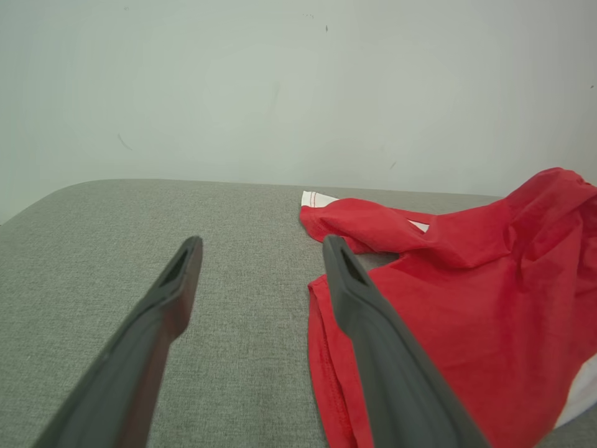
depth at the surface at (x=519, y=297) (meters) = 0.259
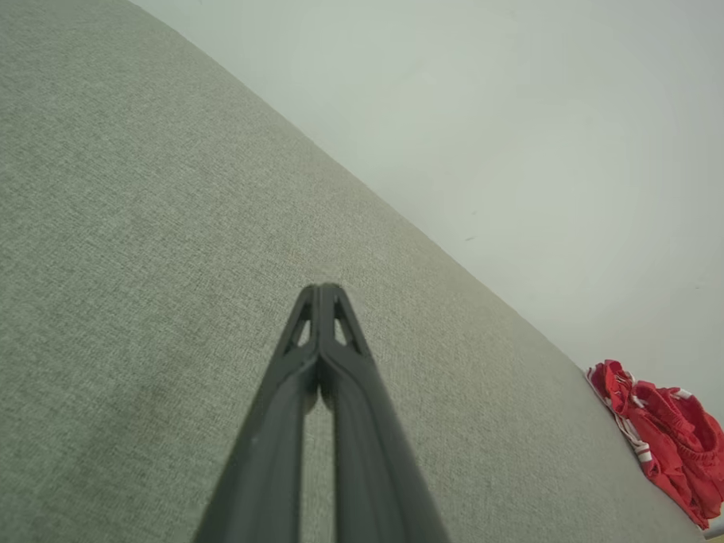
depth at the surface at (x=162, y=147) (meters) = 0.220
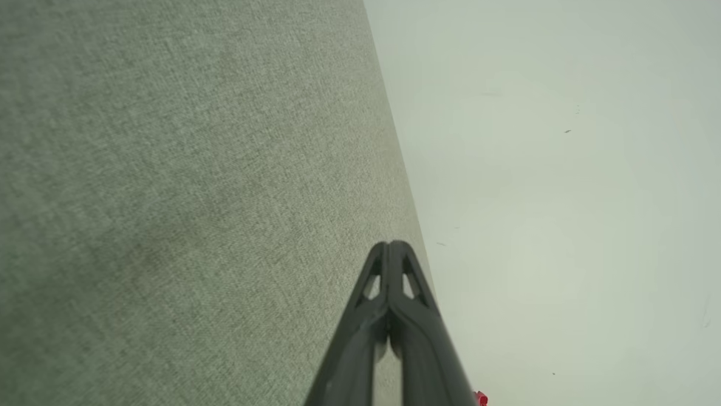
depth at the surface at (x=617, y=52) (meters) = 0.415
